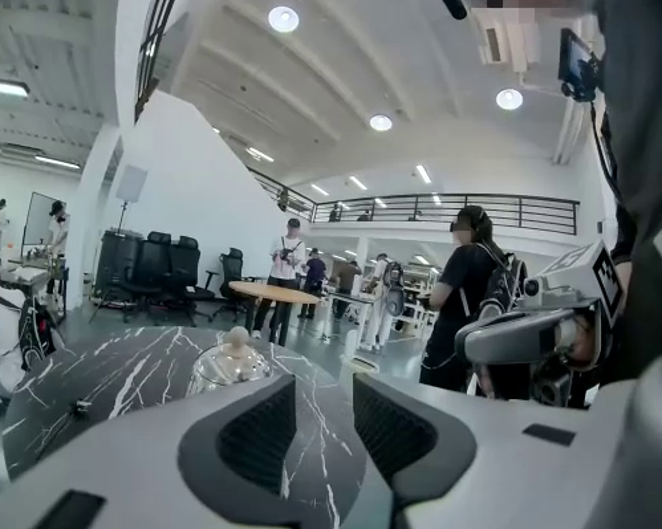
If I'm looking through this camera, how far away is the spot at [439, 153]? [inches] 188.2 inches
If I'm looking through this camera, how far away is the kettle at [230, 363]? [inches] 8.1 inches
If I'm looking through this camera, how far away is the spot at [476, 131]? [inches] 160.4 inches
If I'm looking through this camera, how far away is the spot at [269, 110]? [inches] 216.9 inches
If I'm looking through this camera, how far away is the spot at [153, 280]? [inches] 84.3 inches
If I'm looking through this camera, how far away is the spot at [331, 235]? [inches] 250.4 inches
